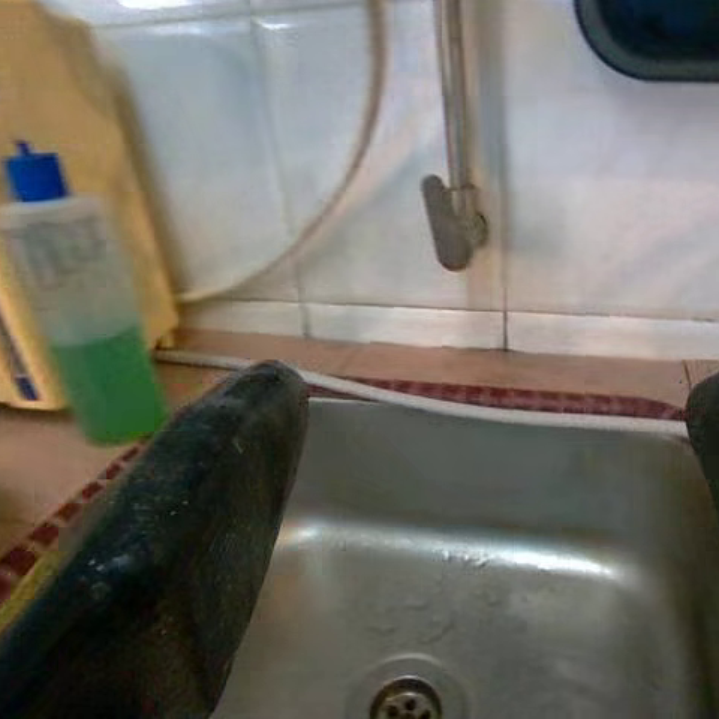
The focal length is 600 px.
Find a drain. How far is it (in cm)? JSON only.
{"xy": [408, 698], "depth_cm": 42.5}
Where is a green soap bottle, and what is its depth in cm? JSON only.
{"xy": [74, 307], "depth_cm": 39.0}
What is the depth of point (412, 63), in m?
0.45
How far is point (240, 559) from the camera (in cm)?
7.3
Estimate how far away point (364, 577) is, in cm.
51.5
